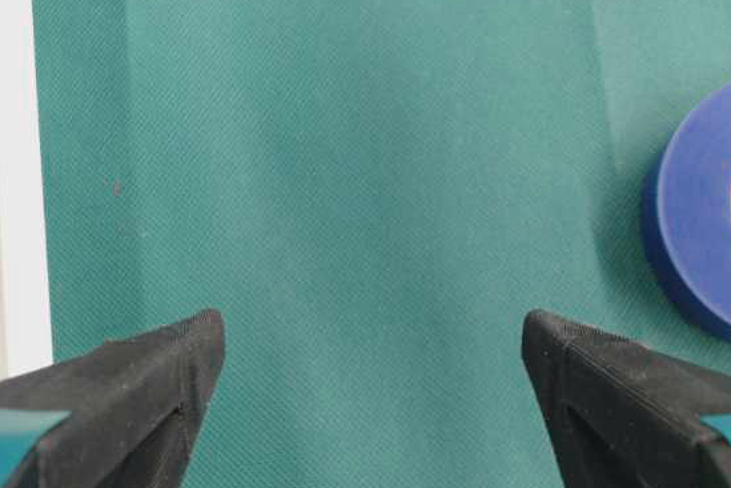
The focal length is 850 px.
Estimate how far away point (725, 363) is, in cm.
23.1
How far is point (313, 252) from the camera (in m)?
0.243
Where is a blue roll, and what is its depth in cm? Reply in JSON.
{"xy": [699, 236], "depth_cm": 21.9}
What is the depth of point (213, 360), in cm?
16.2
